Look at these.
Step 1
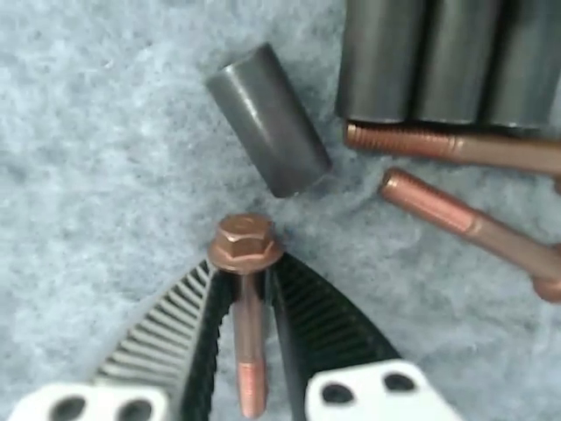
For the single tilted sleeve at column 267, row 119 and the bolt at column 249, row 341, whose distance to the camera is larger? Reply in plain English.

Of the single tilted sleeve at column 267, row 119 and the bolt at column 249, row 341, the more remote from the camera is the bolt.

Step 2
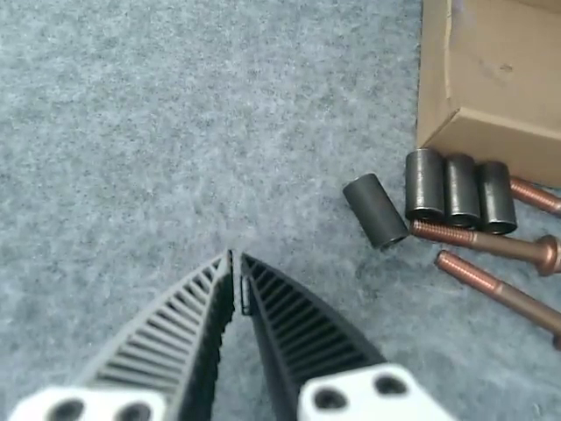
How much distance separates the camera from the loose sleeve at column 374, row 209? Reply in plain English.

The estimated depth of the loose sleeve at column 374, row 209 from the camera is 6.7in.

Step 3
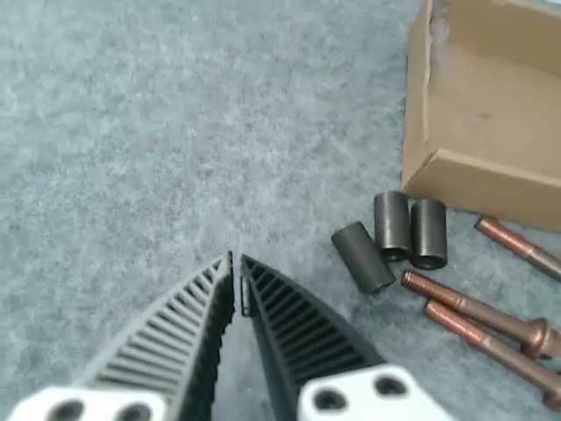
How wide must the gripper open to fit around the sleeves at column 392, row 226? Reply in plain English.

The width across the sleeves at column 392, row 226 works out to 0.7in.

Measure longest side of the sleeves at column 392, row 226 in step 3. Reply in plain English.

Tip to tip, the sleeves at column 392, row 226 in step 3 measures about 1.3in.

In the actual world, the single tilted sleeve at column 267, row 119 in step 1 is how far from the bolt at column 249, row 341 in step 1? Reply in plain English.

Measured in 3D, the distance from the single tilted sleeve at column 267, row 119 in step 1 to the bolt at column 249, row 341 in step 1 is 2.7in.

